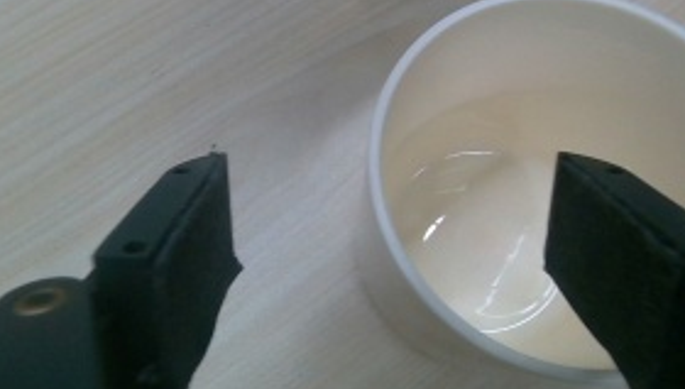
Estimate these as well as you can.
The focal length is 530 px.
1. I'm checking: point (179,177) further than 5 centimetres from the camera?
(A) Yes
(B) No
A
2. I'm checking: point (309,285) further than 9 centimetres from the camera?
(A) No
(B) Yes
B
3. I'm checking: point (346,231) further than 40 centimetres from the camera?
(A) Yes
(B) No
B
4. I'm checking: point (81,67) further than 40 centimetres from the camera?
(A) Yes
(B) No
B
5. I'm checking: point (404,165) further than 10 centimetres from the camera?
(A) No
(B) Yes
B
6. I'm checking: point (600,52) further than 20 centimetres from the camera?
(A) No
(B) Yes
A
